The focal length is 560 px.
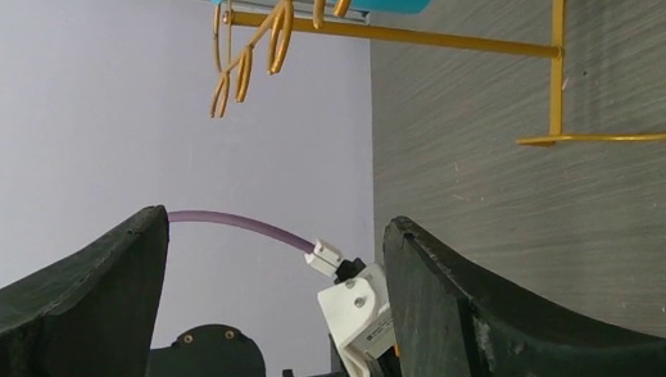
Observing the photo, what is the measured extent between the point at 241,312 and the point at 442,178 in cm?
39.4

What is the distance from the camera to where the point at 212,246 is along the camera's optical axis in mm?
900

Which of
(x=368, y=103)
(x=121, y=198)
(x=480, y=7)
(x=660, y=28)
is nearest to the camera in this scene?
(x=660, y=28)

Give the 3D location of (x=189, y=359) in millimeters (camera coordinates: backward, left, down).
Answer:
(-284, 75, 88)

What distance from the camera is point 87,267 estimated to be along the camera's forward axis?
0.098 meters

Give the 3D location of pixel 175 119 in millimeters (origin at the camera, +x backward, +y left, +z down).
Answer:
(-911, 267, -116)

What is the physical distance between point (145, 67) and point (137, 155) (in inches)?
6.11

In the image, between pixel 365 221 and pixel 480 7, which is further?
pixel 365 221

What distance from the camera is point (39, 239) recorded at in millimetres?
801

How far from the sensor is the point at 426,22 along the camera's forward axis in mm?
800

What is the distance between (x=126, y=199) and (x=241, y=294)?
24.1cm

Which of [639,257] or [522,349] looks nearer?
[522,349]

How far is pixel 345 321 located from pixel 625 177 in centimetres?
29.2

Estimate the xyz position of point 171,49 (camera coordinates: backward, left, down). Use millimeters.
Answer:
(-930, 281, -241)

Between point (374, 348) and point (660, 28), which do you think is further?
point (660, 28)

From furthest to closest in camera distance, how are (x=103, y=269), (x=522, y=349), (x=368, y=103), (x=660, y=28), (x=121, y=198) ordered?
(x=368, y=103)
(x=121, y=198)
(x=660, y=28)
(x=103, y=269)
(x=522, y=349)

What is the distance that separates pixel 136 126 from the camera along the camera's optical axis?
0.886m

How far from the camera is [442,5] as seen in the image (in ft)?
2.500

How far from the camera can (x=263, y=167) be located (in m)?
0.956

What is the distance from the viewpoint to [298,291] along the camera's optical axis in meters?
0.941

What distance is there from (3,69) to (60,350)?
0.912 meters

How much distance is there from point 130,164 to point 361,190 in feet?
1.323

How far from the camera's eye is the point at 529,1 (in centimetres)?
59.5
